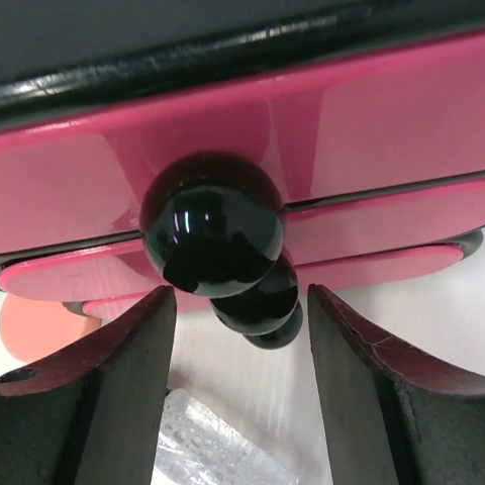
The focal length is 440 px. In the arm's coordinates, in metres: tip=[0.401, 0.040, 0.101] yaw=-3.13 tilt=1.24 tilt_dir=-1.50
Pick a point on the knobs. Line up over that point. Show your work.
Knobs: pixel (213, 224)
Spot straight below the gripper: (238, 293)
Error right in the image: about 0.006 m (as if seen from straight overhead; perspective puts the point's pixel left of the landing spot)
Error up in the image: about -0.004 m
Image right, in the arm's axes = (cos(yaw), sin(yaw)) = (cos(-3.13), sin(-3.13)) = (-1.000, -0.012)
Image up, in the arm's axes = (-sin(yaw), cos(yaw)) = (0.012, -1.000)
Move = error right * image right + error up * image up = 0.006 * (-1.000, -0.012) + (-0.004) * (0.012, -1.000) = (-0.006, 0.004) m
Goal = tip + move = (0.401, 0.040) + (-0.006, 0.004) = (0.395, 0.044) m
Length of the move = sqrt((-0.006)^2 + 0.004^2) = 0.007 m
Lined up before moving (within 0.02 m)? 0.007 < 0.02, so yes
